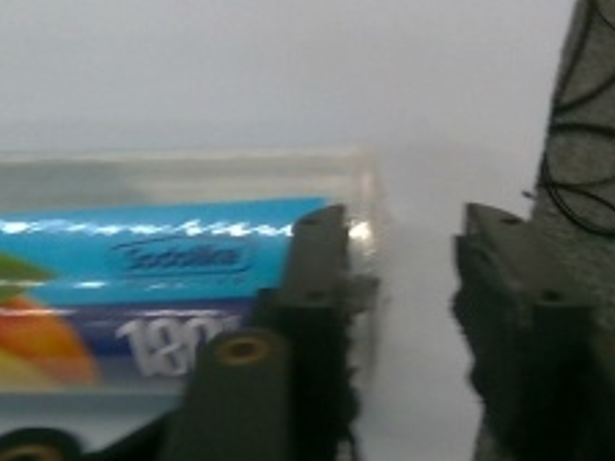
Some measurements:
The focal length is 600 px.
Is the spot at x=314, y=31 less than 30 centimeters out from the lens?
(a) Yes
(b) No
Answer:
a
In this picture, how far from the camera is the spot at x=484, y=20?
(a) 10.6 centimeters
(b) 21.0 centimeters
Answer:
b
How far apart are the spot at x=602, y=421 and the spot at x=300, y=253 in real space, point to point?
(a) 10.0 centimeters
(b) 4.7 centimeters
Answer:
b
How far is the spot at x=300, y=253 from where the picture was taken?
(a) 5.5 centimeters
(b) 3.3 centimeters
(c) 9.1 centimeters
Answer:
c
depth from camera for the spot at x=451, y=113
(a) 20.0 centimeters
(b) 5.3 centimeters
(c) 8.2 centimeters
(d) 12.8 centimeters
Answer:
a
